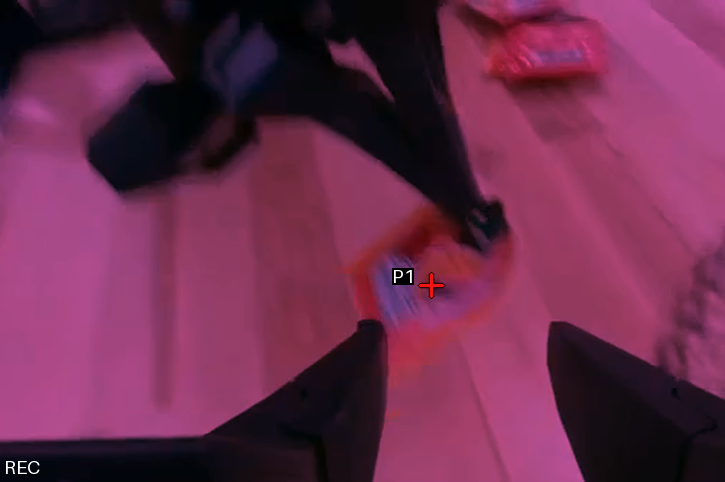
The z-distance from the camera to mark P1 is 15.1 centimetres.
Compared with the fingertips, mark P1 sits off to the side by 0.8 centimetres left.
